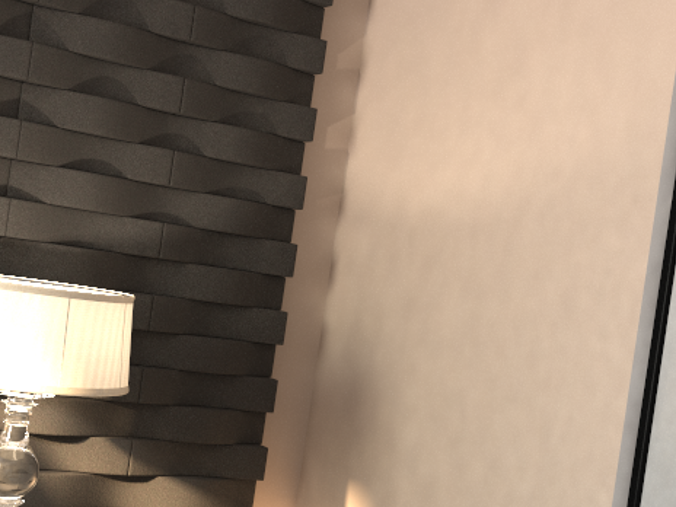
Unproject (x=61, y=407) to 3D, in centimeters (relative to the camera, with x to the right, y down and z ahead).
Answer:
(-71, 41, 352)

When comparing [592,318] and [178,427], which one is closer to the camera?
[592,318]

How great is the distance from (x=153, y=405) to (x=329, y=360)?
0.53m

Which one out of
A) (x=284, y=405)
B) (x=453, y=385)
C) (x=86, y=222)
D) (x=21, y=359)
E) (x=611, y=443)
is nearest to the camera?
(x=611, y=443)

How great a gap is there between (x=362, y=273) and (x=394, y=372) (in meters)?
0.37

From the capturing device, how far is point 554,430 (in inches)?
112

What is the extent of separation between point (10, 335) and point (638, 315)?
134 cm

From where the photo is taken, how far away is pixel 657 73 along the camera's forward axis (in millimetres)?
2702

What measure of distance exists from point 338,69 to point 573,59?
1.10 metres

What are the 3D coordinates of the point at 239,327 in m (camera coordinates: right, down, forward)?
(-0.27, 0.21, 3.77)

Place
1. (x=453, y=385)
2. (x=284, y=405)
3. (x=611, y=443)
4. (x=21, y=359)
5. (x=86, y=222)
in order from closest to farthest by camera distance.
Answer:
(x=611, y=443) → (x=21, y=359) → (x=453, y=385) → (x=86, y=222) → (x=284, y=405)

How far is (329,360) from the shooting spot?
3.88 metres

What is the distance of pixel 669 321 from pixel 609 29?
0.70 m

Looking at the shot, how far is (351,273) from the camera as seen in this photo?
3.84 metres

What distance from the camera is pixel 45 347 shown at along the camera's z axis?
289 cm

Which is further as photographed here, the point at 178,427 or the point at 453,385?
the point at 178,427

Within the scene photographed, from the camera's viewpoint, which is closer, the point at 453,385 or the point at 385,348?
the point at 453,385

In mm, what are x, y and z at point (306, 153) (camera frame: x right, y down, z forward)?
(-86, -296, 3912)

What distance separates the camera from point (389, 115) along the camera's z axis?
3761mm

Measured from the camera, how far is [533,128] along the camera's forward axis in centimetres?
309

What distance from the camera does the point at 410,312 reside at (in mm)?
3501

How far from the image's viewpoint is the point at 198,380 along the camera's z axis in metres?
3.73

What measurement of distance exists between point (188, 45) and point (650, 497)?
185 cm
